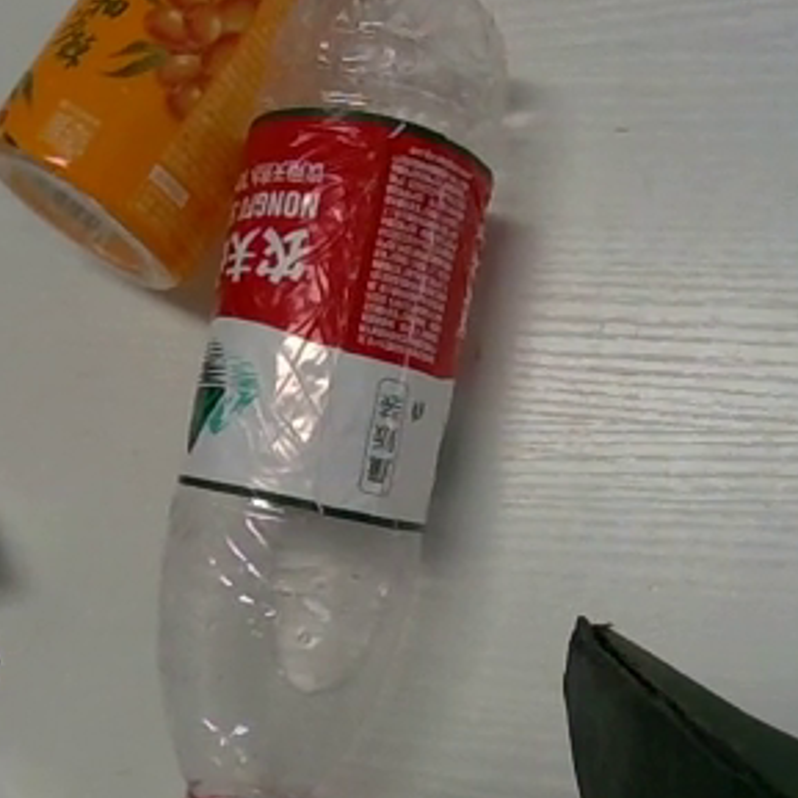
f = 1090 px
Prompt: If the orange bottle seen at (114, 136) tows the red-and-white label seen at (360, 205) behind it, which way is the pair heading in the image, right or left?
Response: left

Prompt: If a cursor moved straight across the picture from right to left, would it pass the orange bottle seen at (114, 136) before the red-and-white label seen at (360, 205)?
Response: no

